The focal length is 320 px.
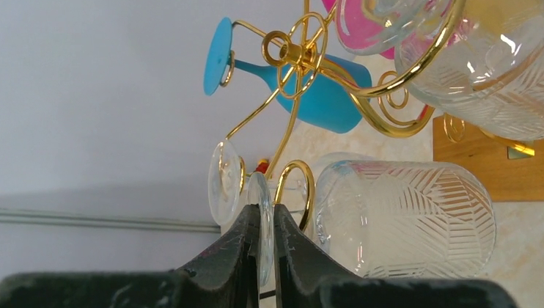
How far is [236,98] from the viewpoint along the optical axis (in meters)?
0.706

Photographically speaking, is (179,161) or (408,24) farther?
(179,161)

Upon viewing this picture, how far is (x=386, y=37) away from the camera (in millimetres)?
114

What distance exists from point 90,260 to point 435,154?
952 mm

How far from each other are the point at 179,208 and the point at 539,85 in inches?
40.31

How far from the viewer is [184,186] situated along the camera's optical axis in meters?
0.944

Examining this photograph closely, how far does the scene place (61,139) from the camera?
71.4 cm

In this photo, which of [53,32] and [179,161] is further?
[179,161]

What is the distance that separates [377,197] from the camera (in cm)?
14.5

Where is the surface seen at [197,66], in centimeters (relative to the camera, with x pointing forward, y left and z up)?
(62.6, 14.7, 17.0)

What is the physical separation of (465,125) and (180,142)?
24.09 inches

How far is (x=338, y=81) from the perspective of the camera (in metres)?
0.215

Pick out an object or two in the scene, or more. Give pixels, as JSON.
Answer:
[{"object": "gold wine glass rack", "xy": [289, 52]}, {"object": "clear wine glass", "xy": [404, 221]}]

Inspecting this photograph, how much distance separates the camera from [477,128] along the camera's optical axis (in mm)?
393

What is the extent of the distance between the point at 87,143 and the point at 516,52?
81.0cm

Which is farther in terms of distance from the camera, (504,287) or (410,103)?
(410,103)

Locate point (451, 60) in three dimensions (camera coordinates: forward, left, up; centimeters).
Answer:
(12.7, -7.2, 3.8)

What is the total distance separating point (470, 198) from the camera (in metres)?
0.148
